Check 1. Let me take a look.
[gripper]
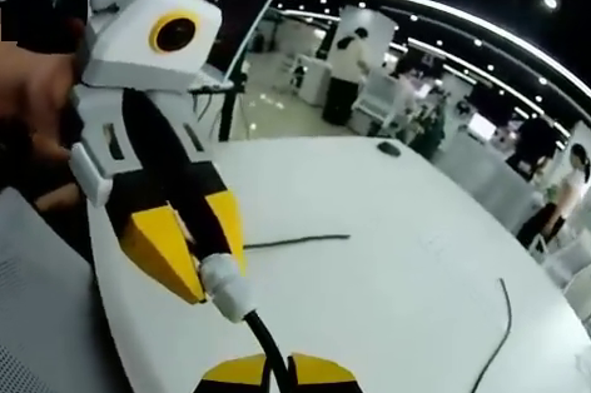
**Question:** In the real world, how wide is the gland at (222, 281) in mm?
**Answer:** About 20 millimetres.

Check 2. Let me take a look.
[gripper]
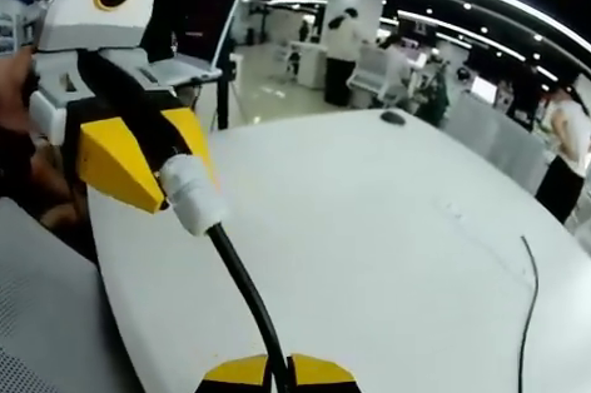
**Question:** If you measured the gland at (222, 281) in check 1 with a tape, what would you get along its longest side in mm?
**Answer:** About 32 millimetres.

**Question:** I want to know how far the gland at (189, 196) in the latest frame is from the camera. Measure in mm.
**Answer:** About 97 millimetres.

